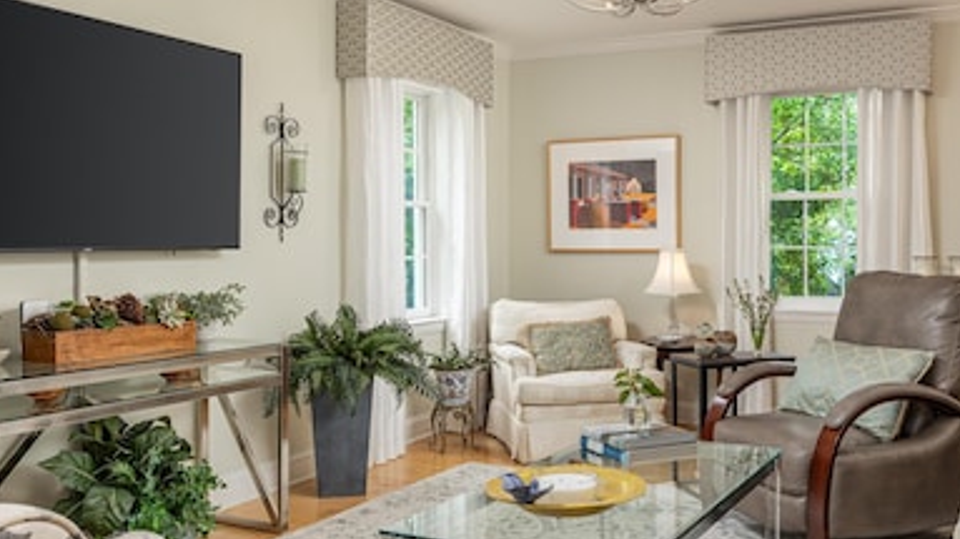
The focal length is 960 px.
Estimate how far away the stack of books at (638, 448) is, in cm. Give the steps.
Edges: (580, 444), (697, 442)
True size ~ 36.0 cm
Size in pixels = sqrt((697 - 580)**2 + (444 - 442)**2) = 117 px
Distance = focal length * true size / size in pixels = 960 * 36.0 / 117 = 295.4 cm
